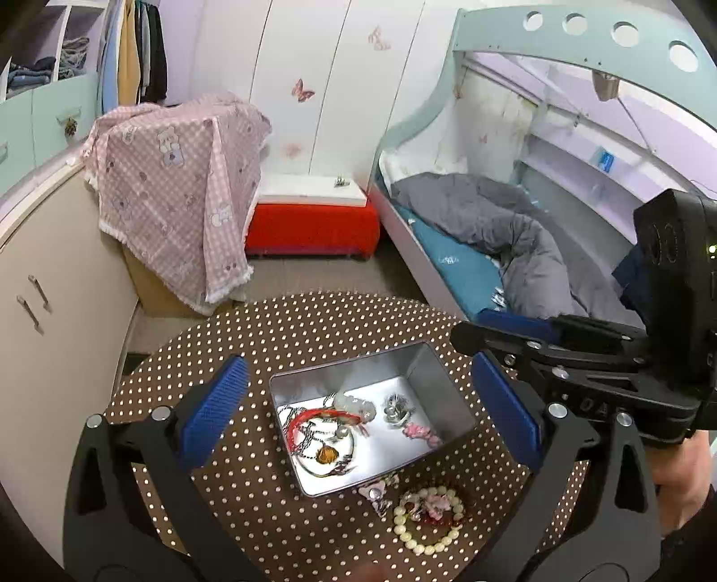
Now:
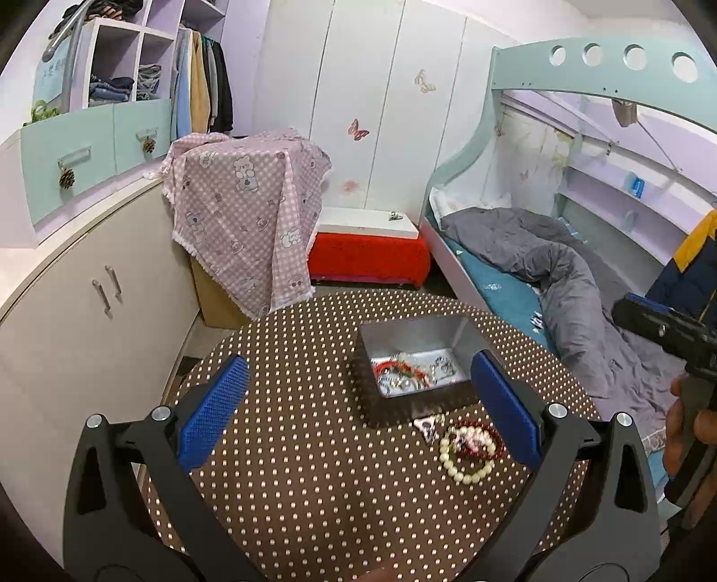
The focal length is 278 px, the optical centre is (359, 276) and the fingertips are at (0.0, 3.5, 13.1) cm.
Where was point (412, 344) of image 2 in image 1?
[353, 376]
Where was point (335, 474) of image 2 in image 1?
[270, 556]
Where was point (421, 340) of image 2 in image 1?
[364, 368]
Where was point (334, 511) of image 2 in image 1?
out of view
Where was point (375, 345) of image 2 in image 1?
[303, 383]
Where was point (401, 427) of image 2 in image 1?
[343, 496]
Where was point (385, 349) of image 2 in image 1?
[316, 387]
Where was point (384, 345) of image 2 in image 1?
[315, 381]
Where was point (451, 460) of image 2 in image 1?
[409, 531]
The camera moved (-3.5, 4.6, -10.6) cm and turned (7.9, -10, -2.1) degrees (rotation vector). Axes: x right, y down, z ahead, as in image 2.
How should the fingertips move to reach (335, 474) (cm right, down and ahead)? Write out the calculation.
In image 1: (270, 556)
Lens distortion: too large to triangulate
Depth ≈ 20.3 cm
Right of the camera ≈ -2.2 cm
Down from the camera ≈ 17.9 cm
From the fingertips = (right, down, depth) − fingertips = (-2.2, 17.9, 20.3) − (0.0, 3.5, 13.1) = (-2.2, 14.4, 7.2) cm
Between the fingers? no
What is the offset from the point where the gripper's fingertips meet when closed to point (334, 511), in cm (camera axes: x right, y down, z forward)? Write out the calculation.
In image 1: out of view, so can't triangulate
Depth ≈ 17.2 cm
Right of the camera ≈ -2.1 cm
Down from the camera ≈ 19.9 cm
From the fingertips = (right, down, depth) − fingertips = (-2.1, 19.9, 17.2) − (0.0, 3.5, 13.1) = (-2.1, 16.4, 4.1) cm
Between the fingers? no
